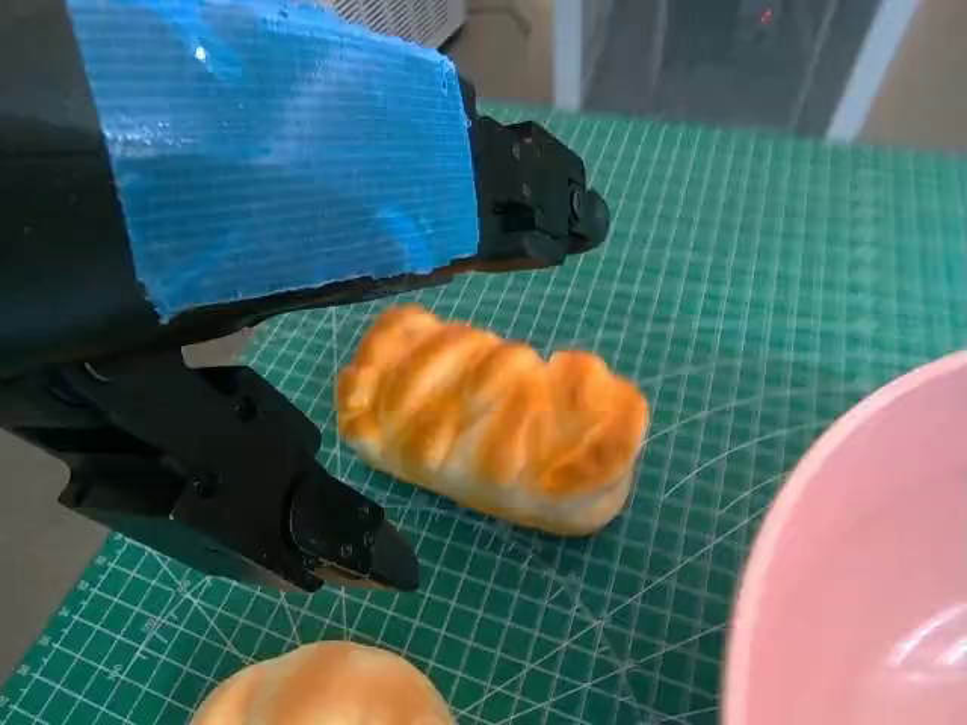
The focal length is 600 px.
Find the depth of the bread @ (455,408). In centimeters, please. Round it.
Roughly 20 cm.
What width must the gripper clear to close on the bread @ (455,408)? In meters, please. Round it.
About 0.06 m across.
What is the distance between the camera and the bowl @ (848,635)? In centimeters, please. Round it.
Maybe 17 cm.
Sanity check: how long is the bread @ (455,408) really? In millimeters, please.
Roughly 109 mm at its longest.
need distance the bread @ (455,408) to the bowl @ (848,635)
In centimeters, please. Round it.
Looks like 13 cm.
